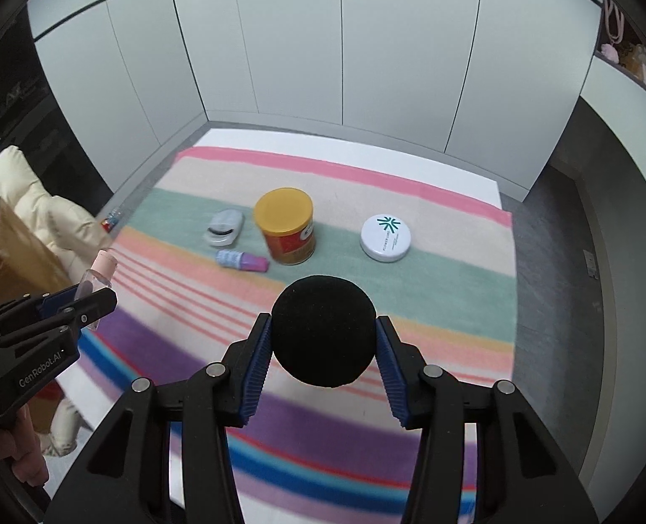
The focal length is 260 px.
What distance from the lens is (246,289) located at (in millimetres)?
265

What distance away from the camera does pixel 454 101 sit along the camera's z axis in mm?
733

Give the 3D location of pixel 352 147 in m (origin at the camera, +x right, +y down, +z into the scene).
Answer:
(0.047, -0.179, 0.378)

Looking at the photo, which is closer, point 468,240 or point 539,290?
point 468,240

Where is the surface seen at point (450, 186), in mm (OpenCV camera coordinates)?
(184, -109, 331)

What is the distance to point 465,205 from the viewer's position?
12.27 inches

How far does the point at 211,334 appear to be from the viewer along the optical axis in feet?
0.789

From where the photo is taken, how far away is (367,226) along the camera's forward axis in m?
0.280

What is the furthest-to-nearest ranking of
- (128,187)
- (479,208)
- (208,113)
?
1. (208,113)
2. (128,187)
3. (479,208)

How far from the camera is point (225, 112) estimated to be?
124.1 centimetres

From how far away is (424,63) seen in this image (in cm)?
66.0

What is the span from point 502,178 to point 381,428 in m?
1.131

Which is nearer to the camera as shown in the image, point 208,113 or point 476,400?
point 476,400

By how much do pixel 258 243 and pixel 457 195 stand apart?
0.276 m

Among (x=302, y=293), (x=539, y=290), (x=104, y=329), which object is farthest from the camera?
(x=539, y=290)

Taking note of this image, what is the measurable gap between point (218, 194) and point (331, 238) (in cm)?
18.0

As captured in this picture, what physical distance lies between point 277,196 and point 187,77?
1431 millimetres

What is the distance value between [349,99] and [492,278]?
3.201 feet

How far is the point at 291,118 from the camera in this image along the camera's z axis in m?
1.131

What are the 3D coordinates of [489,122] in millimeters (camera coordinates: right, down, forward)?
(635, -521, 722)

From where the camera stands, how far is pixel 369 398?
0.678 ft

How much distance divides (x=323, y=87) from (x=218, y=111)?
0.716 meters

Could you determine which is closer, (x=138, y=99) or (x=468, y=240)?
(x=468, y=240)
